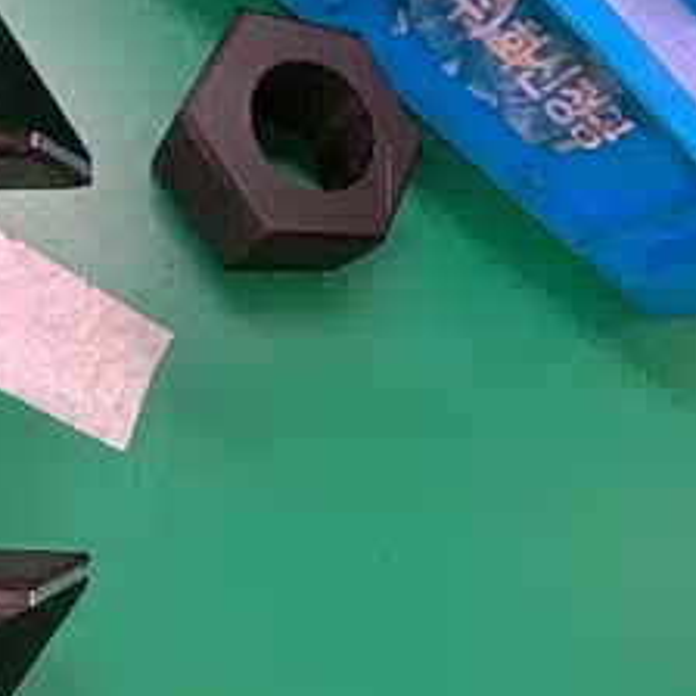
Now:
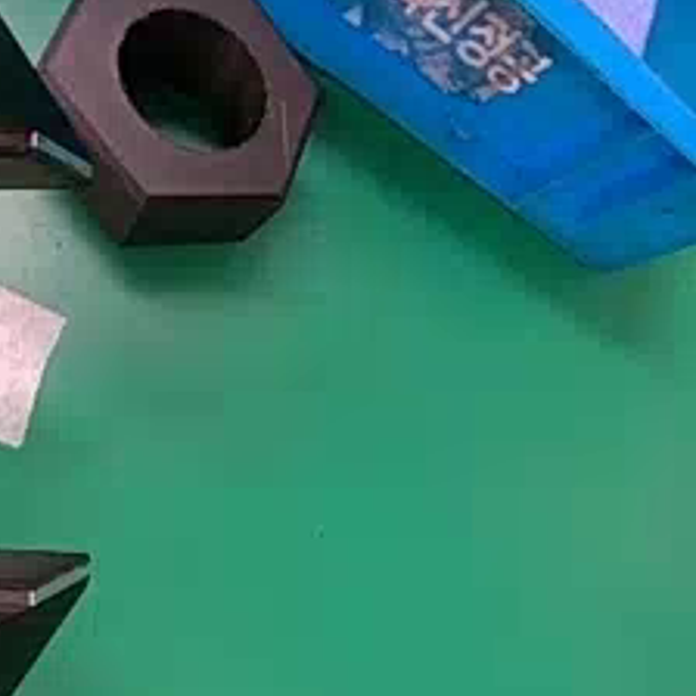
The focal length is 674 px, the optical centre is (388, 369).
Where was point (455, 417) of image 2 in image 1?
[511, 450]
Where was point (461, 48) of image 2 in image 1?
[549, 105]
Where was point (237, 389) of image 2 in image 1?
[318, 410]
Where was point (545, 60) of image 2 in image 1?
[628, 123]
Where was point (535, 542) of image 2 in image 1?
[577, 574]
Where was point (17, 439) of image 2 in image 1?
[122, 444]
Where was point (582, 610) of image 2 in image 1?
[615, 643]
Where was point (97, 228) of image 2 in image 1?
[205, 251]
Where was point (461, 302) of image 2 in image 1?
[524, 341]
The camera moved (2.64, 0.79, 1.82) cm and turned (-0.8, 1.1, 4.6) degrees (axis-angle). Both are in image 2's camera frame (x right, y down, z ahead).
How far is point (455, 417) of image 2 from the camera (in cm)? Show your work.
Same point in image 1: (511, 450)
Lens distortion: small
Without the rotation = (511, 450) rotated by (0.8, -1.1, -4.6) degrees = (503, 431)
Parallax in x = 503 − 455 = 48 px
Pixels from centre = 503 − 388 = 115 px
Depth = (focal length × move right − pixels from centre × move ahead) / parallax = (674 × 2.64 − 115 × 1.82) / 48 = (1779.36 − 209.3) / 48 = 1570.06 / 48 = 32.7 cm
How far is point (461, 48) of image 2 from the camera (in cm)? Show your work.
Same point in image 1: (549, 105)
Lens distortion: small
Without the rotation = (549, 105) rotated by (0.8, -1.1, -4.6) degrees = (514, 84)
Parallax in x = 514 − 461 = 53 px
Pixels from centre = 514 − 388 = 126 px
Depth = (focal length × move right − pixels from centre × move ahead) / parallax = (674 × 2.64 − 126 × 1.82) / 53 = (1779.36 − 229.32) / 53 = 1550.04 / 53 = 29.2 cm
